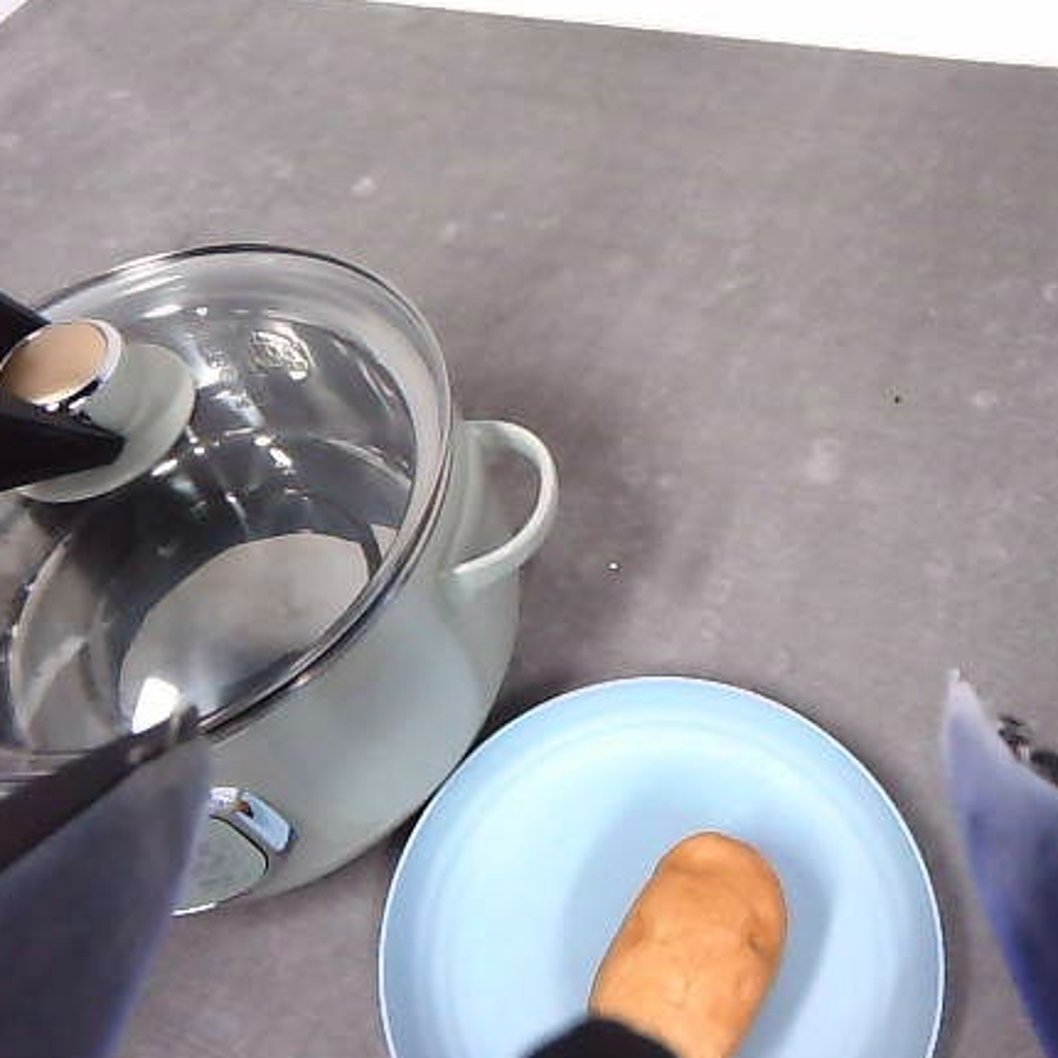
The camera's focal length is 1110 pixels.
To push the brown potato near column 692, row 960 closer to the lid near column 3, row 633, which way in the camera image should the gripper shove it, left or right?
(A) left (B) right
A
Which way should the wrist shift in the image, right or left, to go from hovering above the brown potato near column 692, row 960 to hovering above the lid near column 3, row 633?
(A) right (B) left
B
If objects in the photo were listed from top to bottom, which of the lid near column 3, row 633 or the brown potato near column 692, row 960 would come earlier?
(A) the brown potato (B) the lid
B
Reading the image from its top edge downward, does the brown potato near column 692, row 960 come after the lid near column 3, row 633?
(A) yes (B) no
A
